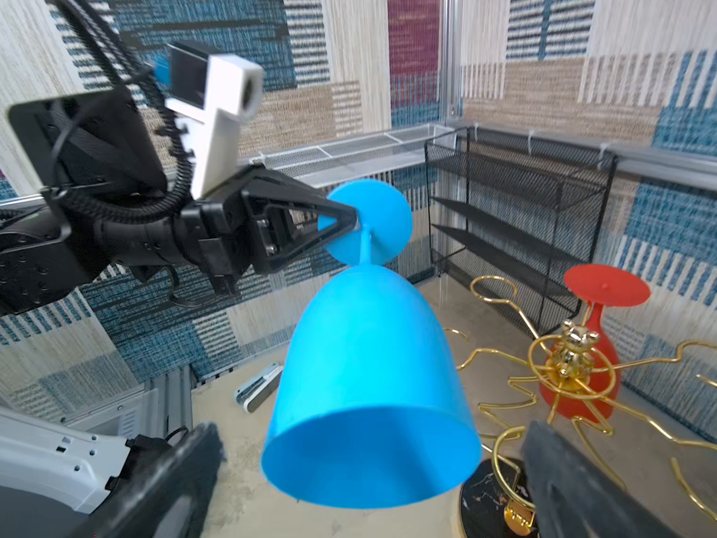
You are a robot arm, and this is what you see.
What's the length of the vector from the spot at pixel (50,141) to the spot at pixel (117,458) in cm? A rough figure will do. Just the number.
36
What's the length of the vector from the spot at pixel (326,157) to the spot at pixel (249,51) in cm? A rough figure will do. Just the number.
21
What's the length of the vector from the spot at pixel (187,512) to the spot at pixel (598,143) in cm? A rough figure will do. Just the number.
61
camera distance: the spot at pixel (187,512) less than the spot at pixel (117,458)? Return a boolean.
true
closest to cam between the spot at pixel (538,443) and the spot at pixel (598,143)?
spot at pixel (538,443)
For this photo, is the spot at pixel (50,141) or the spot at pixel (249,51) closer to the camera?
spot at pixel (50,141)
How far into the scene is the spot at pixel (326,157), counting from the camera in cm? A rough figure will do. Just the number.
66
